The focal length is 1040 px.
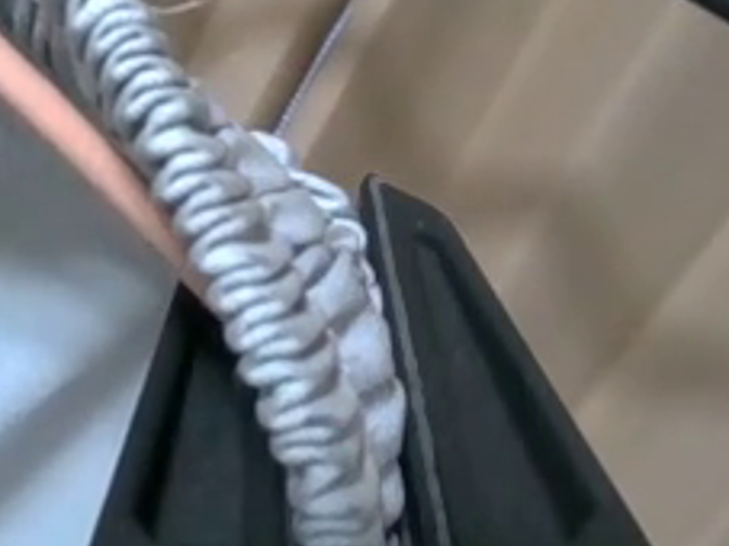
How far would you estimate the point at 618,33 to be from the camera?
0.633 metres

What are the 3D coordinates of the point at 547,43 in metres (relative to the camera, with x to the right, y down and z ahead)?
(0.109, -0.139, 0.646)

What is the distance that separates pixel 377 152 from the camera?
718 millimetres

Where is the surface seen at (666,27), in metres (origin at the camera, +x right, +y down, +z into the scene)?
(0.174, -0.142, 0.625)

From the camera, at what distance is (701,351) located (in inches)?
26.77

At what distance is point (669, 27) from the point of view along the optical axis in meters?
0.624

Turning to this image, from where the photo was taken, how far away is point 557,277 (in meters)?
0.695

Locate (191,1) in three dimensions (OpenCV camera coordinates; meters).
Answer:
(-0.124, -0.193, 0.734)

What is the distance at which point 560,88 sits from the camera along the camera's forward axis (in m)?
0.653

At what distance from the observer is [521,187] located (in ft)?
2.242

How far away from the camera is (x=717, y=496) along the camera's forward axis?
2.310 feet

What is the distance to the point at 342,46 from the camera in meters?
0.693
